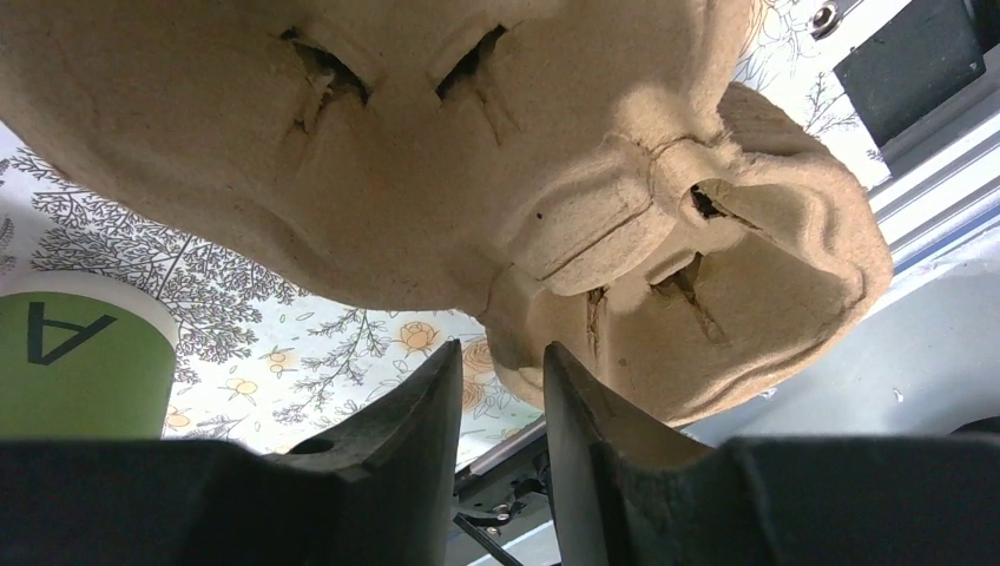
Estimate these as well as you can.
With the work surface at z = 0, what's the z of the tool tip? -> 71 millimetres.
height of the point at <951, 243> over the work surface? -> 0 millimetres.
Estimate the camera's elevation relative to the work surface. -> 162 millimetres.
